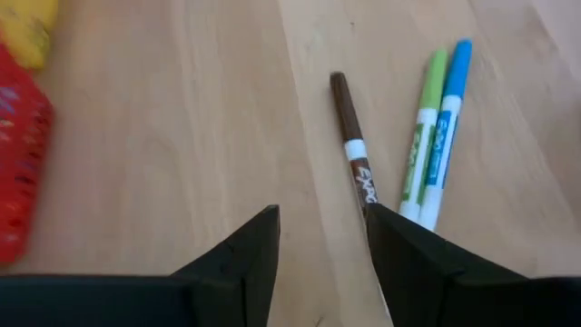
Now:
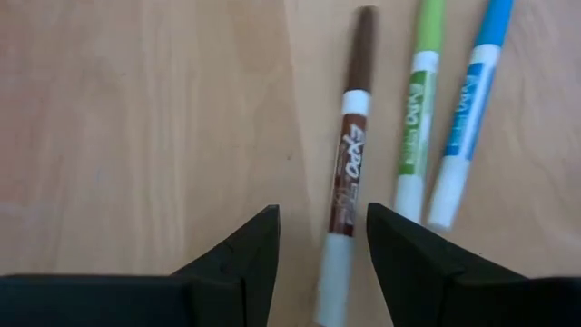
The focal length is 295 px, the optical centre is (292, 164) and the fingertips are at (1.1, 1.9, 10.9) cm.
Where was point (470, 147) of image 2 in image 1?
[443, 178]
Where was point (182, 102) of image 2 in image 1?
[222, 157]
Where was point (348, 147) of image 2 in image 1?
[362, 184]
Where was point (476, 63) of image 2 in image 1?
[444, 111]
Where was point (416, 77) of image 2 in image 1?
[417, 129]
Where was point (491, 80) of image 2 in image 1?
[456, 124]
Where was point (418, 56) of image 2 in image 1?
[419, 113]
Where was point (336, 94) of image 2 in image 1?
[338, 144]
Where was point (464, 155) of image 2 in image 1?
[440, 185]
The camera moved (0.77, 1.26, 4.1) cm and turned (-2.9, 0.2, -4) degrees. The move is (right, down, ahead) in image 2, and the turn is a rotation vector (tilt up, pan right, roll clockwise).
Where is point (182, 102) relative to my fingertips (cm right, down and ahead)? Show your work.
Same point in image 1: (222, 157)
Lens distortion: small
Corrected for the turn = (222, 157) rotated by (2.9, -0.2, 4) degrees = (222, 137)
Disparity in x = 222 - 182 = 40 px
Pixels from centre = 222 - 292 = -70 px
Depth = (focal length * move right - pixels from centre * move ahead) / disparity = (295 * 0.77 - (-70) * 4.1) / 40 = (227.15 - (-287)) / 40 = 514.15 / 40 = 12.9 cm
Right of the camera = (x - centre x) * depth / focal length = (182 - 292) * 12.9 / 295 = -4.8 cm
Down from the camera = (y - centre y) * depth / focal length = (102 - 164) * 12.9 / 295 = -2.7 cm
Offset = (right, down, depth) - fingertips = (-4.8, -2.7, 12.9) - (1.1, 1.9, 10.9) = (-5.9, -4.6, 2.0) cm
Is that point where the fingertips would close? no
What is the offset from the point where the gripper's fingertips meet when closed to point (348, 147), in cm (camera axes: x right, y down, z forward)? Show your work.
Same point in image 1: (362, 184)
Lens distortion: small
Corrected for the turn = (362, 184) rotated by (2.9, -0.2, 4) degrees = (360, 174)
Disparity in y = 174 - 147 = 27 px
Pixels from centre = 174 - 164 = 10 px
Depth = (focal length * move down - pixels from centre * move ahead) / disparity = (295 * 1.26 - 10 * 4.1) / 27 = (371.7 - 41) / 27 = 330.7 / 27 = 12.2 cm
Right of the camera = (x - centre x) * depth / focal length = (348 - 292) * 12.2 / 295 = 2.3 cm
Down from the camera = (y - centre y) * depth / focal length = (147 - 164) * 12.2 / 295 = -0.7 cm
Offset = (right, down, depth) - fingertips = (2.3, -0.7, 12.2) - (1.1, 1.9, 10.9) = (1.2, -2.6, 1.3) cm
Is that point where the fingertips would close? no
